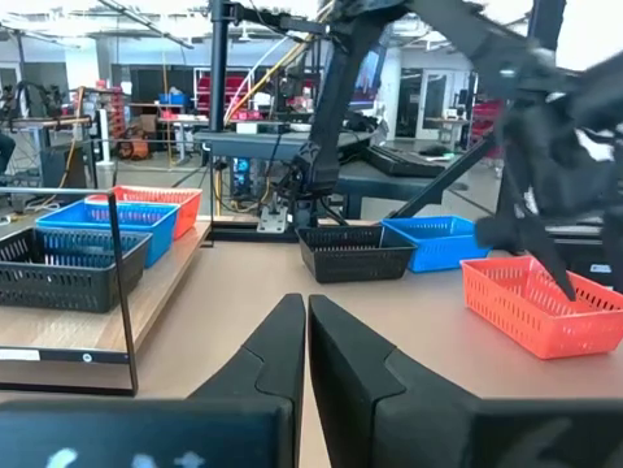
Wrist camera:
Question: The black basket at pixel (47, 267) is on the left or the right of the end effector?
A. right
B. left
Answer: B

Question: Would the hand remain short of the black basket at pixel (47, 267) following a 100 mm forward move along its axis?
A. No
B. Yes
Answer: B

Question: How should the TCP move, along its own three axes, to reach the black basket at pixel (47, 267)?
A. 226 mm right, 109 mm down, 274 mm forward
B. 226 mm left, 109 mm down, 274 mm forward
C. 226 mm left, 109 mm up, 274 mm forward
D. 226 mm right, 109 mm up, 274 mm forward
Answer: B

